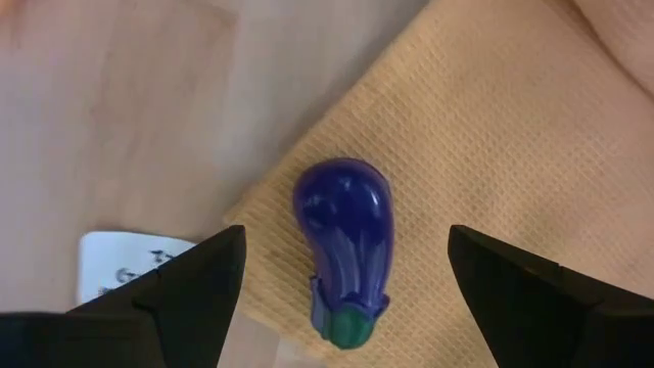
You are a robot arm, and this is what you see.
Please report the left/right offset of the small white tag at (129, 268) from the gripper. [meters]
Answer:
left: 0.092
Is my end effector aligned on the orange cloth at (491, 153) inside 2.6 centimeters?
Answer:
no
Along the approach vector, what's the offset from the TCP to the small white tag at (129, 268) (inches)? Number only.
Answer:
0.8
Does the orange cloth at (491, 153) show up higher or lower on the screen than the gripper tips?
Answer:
higher
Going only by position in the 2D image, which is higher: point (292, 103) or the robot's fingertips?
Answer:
point (292, 103)
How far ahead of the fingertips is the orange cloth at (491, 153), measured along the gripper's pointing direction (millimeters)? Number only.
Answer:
44
